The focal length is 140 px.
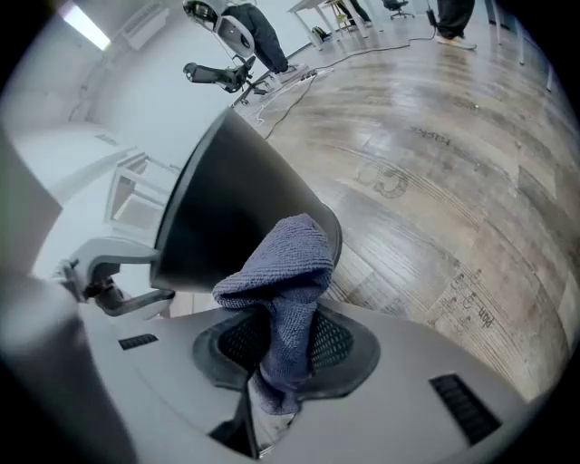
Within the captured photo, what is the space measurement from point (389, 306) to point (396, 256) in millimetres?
82

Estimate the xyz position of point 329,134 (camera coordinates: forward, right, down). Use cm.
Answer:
(36.3, 12.6, -29.6)

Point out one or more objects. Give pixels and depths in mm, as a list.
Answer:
- blue-grey cloth (285, 271): 66 mm

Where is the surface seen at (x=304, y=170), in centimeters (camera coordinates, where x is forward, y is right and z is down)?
(37.7, 4.5, -17.3)

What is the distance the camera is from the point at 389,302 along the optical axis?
17.7 centimetres

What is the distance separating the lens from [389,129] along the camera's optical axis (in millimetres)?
251

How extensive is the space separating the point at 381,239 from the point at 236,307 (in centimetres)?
24.2

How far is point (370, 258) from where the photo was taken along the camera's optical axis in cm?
21.8

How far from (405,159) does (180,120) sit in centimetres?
329.0

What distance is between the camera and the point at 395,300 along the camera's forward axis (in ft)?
0.564

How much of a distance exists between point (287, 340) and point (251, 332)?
0.025m

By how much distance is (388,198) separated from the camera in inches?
8.77

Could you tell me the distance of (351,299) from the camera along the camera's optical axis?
21.5 centimetres

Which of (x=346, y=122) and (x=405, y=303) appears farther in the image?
(x=346, y=122)

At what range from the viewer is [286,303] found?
0.081m

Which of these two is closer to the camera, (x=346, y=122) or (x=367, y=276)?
(x=367, y=276)

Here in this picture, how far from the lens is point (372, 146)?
268 mm

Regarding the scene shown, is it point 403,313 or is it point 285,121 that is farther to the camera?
point 285,121
